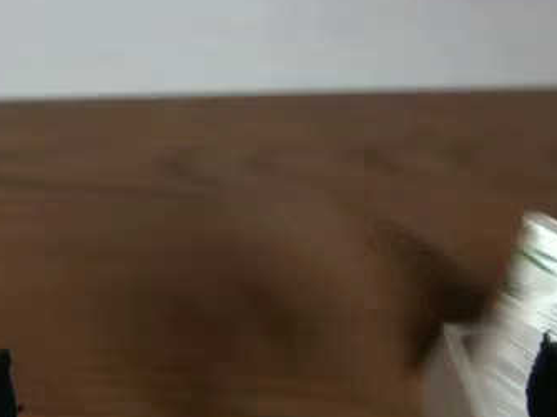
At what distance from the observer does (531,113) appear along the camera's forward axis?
1.966 ft

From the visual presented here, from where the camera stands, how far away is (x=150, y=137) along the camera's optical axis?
53.8 centimetres

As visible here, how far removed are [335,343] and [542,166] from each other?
29.7cm

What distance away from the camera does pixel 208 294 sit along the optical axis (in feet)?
1.429

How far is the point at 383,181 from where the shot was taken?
524mm

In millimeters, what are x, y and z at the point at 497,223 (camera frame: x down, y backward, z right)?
(13, -501, 201)

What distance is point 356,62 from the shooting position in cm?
56.9

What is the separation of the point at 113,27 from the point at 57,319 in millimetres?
274

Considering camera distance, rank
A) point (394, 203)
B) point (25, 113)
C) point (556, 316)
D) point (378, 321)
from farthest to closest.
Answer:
point (25, 113), point (394, 203), point (378, 321), point (556, 316)

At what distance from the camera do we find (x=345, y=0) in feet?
1.667

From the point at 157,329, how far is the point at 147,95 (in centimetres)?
27.2

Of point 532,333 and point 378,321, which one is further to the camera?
point 378,321

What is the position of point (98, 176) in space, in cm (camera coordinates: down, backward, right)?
(-3.0, -50.2, -16.9)

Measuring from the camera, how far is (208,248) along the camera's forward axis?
462 millimetres

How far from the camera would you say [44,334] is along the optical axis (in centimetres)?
40.5

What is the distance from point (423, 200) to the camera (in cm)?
51.2

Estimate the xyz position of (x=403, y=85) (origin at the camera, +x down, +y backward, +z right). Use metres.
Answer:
(-0.138, -0.603, 0.139)

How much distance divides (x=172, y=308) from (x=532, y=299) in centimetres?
26.7

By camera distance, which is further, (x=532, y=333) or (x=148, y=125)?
(x=148, y=125)

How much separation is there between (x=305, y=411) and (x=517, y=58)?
1.449 ft

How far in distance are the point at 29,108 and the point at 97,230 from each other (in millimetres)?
182

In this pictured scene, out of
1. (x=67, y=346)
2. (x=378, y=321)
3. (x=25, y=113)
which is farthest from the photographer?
(x=25, y=113)
